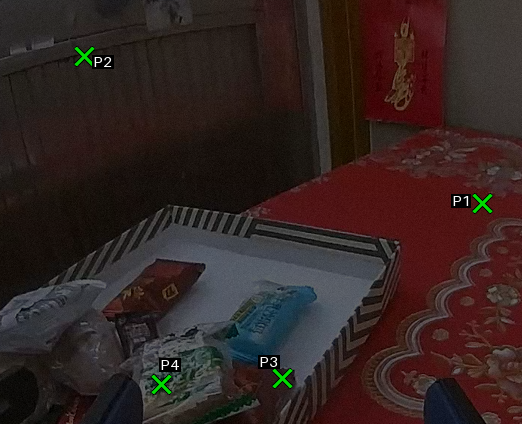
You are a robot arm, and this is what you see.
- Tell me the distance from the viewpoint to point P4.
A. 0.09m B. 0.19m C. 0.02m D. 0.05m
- B
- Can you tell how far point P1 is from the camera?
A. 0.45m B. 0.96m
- A
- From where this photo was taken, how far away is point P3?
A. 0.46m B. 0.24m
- B
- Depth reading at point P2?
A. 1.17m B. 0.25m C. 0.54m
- C
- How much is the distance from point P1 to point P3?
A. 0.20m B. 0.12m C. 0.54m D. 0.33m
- D
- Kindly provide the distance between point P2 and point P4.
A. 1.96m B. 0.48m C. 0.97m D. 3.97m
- B
